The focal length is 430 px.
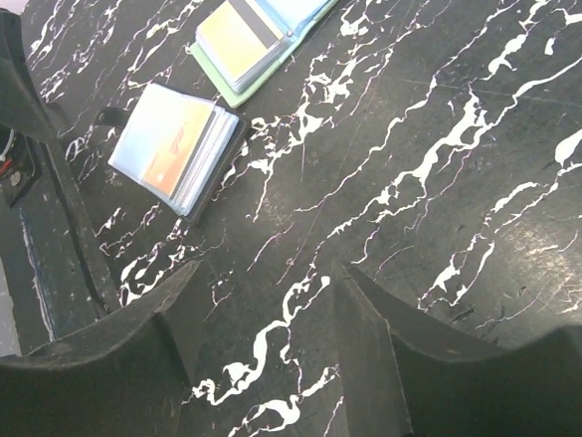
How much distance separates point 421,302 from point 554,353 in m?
0.24

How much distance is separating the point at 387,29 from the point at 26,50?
59.5 cm

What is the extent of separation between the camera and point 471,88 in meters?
0.28

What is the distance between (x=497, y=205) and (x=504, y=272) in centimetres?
3.9

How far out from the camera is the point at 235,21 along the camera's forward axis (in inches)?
15.23

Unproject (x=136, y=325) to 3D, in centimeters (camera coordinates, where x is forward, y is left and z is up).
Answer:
(8.8, 3.2, -2.2)

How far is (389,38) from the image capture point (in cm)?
32.0

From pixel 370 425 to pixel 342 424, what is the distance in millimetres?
202

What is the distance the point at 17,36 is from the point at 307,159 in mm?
293

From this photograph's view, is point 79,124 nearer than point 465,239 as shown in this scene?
No

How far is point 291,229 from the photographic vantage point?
0.32 m

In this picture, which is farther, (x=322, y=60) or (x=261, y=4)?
(x=261, y=4)

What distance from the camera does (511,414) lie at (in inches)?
1.69

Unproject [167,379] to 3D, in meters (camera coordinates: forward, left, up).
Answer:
(0.089, 0.026, -0.034)

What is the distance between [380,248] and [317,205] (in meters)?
0.06

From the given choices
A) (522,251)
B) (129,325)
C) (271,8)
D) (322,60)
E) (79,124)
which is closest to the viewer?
(129,325)

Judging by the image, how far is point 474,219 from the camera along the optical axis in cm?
26.1

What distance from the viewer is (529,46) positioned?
0.879 ft

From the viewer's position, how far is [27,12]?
683 millimetres

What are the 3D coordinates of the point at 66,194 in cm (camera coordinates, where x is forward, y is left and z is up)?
(49.2, 26.3, 2.8)

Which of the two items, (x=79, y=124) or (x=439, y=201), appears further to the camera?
(x=79, y=124)

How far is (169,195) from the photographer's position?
14.55 inches

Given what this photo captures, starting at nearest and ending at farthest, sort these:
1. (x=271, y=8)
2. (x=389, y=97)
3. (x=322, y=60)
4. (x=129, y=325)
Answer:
(x=129, y=325)
(x=389, y=97)
(x=322, y=60)
(x=271, y=8)
